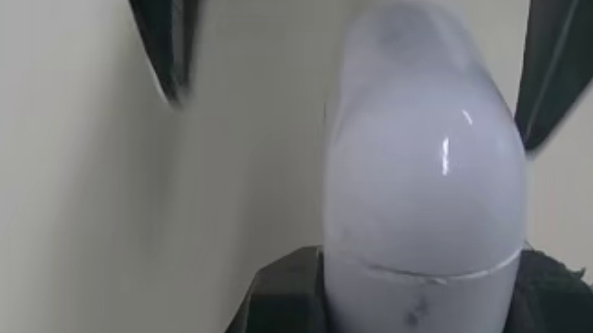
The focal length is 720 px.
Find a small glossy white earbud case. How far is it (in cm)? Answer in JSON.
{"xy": [421, 242], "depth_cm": 6.4}
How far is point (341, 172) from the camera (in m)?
0.068
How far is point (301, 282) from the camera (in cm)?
7.8
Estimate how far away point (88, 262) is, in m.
0.170
